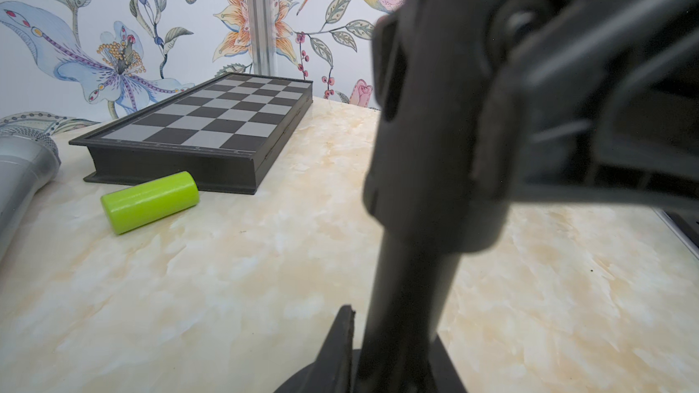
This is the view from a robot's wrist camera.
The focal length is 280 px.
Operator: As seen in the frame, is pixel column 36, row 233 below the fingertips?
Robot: No.
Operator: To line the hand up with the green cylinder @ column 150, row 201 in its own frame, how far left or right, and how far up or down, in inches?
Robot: Left by 7.2 in, down by 1.4 in.
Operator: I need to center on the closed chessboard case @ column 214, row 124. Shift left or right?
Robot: Left.
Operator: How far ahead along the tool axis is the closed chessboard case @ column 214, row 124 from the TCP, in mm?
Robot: 240 mm.
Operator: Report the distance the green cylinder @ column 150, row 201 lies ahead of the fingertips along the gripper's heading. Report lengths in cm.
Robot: 12.1 cm.
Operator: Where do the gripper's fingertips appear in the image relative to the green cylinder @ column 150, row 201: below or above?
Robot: Below.
